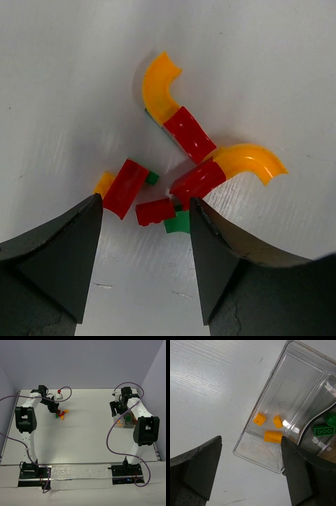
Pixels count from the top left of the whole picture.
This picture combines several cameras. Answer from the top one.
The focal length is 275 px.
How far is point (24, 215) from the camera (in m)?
0.182
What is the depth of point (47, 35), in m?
0.169
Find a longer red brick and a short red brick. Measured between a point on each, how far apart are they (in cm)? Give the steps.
Longer red brick: pixel (124, 188), depth ≈ 16.4 cm
Short red brick: pixel (155, 211), depth ≈ 17.4 cm
Difference across the image ≈ 2.4 cm
Depth difference = 17.4 - 16.4 = 1.0 cm
Distance = √(difference across the image² + depth difference²) = √(2.4² + 1.0²) = 2.6 cm
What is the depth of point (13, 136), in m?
0.175
